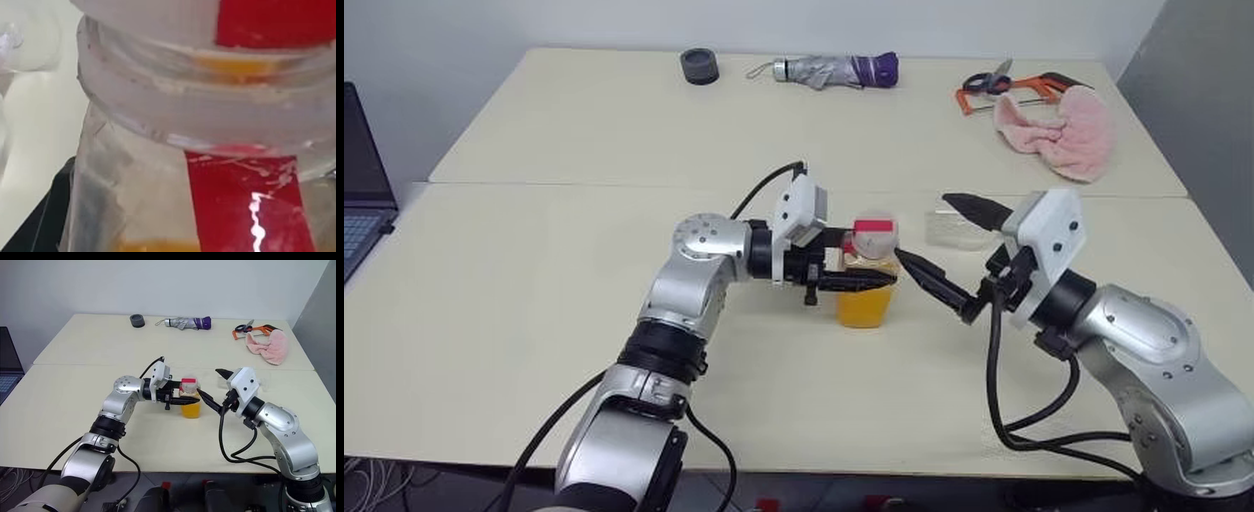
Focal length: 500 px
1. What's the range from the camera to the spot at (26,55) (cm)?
41.0
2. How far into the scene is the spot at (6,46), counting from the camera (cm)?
34.6
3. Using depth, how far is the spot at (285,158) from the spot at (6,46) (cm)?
31.6
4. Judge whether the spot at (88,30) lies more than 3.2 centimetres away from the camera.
Yes.
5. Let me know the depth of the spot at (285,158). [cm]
6.2
